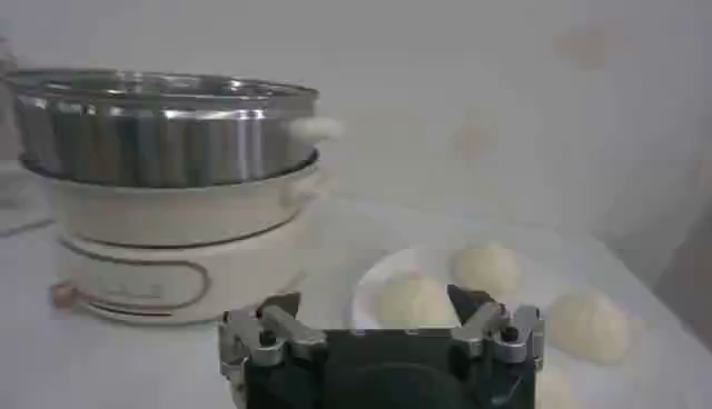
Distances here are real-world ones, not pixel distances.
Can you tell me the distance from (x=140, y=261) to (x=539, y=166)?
0.656 m

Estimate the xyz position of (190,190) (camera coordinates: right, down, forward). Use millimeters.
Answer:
(-138, -16, 297)

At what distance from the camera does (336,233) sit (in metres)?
0.589

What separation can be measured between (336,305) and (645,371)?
0.301m

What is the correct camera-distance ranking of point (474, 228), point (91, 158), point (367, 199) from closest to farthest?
point (91, 158) < point (474, 228) < point (367, 199)

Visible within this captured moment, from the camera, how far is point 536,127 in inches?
25.90

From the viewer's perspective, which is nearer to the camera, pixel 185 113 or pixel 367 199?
pixel 185 113

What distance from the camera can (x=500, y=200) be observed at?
2.337 feet

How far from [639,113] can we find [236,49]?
2.461 ft

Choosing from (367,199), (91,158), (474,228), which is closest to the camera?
(91,158)

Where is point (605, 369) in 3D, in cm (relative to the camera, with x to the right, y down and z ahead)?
(22.3, 14.4, 32.3)

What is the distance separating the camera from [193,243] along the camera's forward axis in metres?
0.323

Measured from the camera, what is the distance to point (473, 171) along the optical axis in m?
0.706

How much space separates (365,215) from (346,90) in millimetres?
249

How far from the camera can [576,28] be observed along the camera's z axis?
597 millimetres

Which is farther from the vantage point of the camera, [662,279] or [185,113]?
[662,279]

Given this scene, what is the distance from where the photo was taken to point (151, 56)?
0.747 m

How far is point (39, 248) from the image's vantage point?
53.1cm

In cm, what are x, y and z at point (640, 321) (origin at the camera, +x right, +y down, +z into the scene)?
(30.8, 12.2, 39.2)

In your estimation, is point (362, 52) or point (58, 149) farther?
point (362, 52)

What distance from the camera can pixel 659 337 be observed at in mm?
367

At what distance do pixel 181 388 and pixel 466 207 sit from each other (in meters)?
0.578

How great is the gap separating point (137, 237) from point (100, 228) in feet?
0.107
